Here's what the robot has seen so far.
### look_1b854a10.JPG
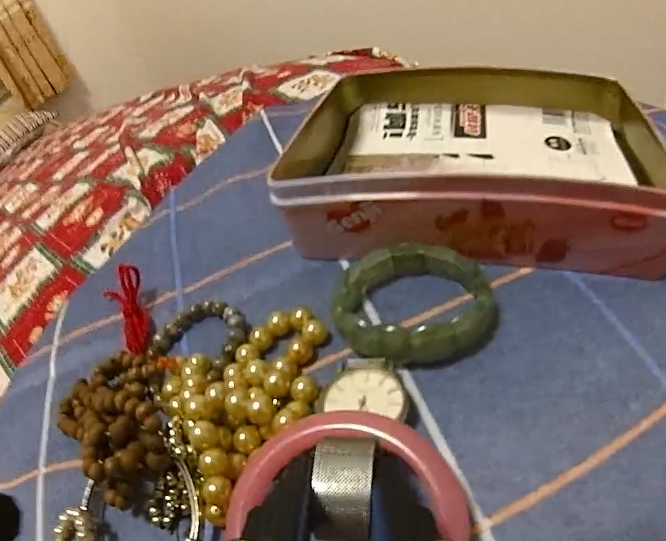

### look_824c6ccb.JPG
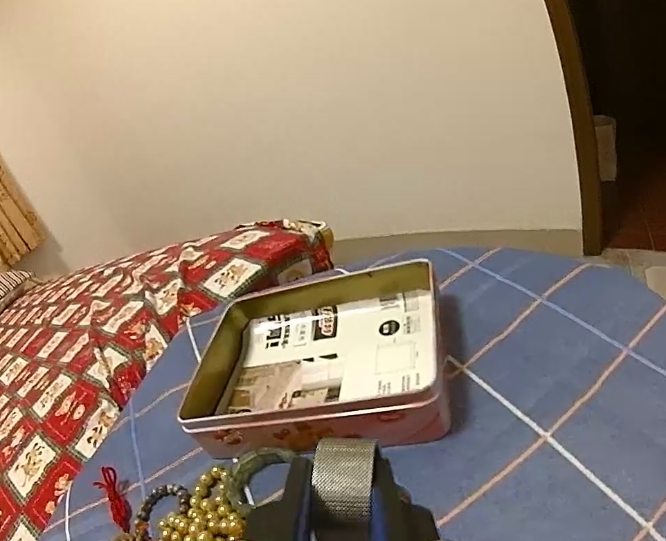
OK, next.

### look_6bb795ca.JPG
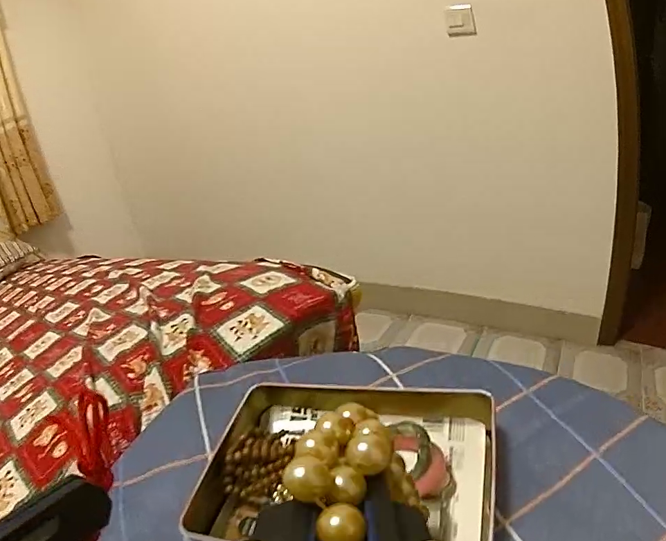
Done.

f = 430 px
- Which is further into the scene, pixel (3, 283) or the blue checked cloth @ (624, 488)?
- pixel (3, 283)
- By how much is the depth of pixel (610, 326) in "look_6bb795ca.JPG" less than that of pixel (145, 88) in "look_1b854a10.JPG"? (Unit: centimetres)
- 94.4 centimetres
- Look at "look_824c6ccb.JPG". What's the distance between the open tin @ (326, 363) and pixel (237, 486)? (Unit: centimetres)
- 13.2 centimetres
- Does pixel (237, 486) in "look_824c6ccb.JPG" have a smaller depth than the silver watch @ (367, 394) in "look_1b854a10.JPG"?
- nope
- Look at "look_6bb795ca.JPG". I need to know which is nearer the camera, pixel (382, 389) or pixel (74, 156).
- pixel (382, 389)
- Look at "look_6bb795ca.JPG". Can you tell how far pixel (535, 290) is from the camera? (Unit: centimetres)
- 134.1 centimetres
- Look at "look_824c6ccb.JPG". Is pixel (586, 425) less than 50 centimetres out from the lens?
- yep
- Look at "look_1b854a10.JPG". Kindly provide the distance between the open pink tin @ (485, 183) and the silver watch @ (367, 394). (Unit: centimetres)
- 9.7 centimetres
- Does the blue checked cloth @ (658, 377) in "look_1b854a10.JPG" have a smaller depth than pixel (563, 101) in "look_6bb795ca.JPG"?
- yep
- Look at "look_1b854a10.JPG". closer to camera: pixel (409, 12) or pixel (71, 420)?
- pixel (71, 420)
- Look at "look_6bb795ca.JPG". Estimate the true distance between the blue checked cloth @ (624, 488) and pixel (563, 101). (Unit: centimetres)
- 113.7 centimetres
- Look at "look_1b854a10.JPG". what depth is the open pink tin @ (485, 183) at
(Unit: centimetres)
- 16.4 centimetres
